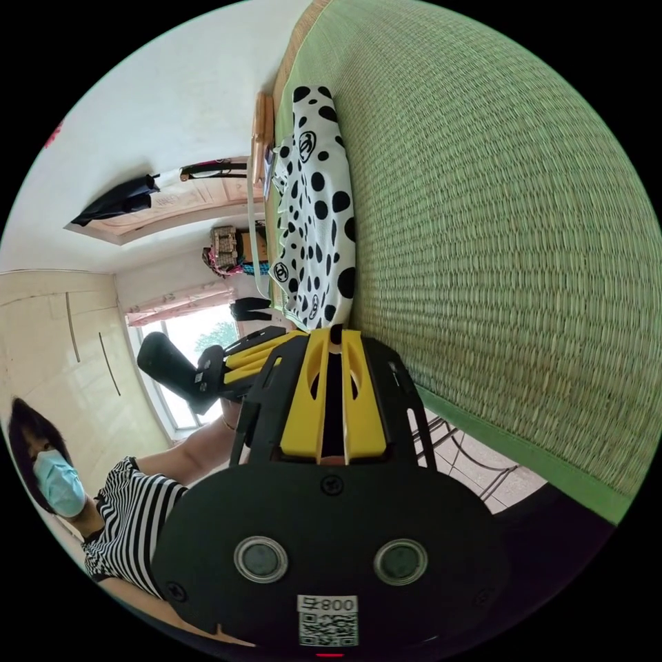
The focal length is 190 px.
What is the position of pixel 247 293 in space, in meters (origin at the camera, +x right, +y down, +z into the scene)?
(-1.346, -0.697, 2.880)

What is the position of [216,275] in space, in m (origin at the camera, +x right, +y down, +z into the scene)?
(-1.810, -0.960, 2.620)

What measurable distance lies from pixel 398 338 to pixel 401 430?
3.31 inches

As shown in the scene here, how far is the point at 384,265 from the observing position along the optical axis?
139 millimetres

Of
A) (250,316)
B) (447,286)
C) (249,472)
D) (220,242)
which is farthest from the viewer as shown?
(250,316)

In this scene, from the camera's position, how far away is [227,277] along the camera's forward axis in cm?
266.9

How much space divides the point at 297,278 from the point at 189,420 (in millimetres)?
4598

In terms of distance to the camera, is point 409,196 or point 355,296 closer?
point 409,196

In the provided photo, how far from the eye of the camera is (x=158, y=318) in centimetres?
248.5

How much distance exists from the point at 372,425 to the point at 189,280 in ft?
11.288

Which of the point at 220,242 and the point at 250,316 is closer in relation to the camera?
the point at 220,242

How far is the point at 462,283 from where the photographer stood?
8.3 cm

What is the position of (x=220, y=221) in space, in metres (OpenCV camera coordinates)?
(-1.332, -1.372, 1.839)

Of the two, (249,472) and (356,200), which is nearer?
(249,472)

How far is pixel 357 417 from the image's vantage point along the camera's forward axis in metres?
0.070

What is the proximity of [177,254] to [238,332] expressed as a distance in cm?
166.2

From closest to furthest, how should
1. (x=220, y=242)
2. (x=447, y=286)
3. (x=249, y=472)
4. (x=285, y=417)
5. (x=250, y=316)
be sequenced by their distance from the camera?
1. (x=249, y=472)
2. (x=285, y=417)
3. (x=447, y=286)
4. (x=220, y=242)
5. (x=250, y=316)

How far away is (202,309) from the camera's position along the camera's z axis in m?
2.710

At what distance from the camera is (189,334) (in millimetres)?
2881

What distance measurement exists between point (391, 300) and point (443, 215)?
0.070m

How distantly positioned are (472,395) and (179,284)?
355.6 centimetres

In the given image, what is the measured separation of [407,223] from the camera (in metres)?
0.109

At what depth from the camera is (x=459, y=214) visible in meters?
0.073
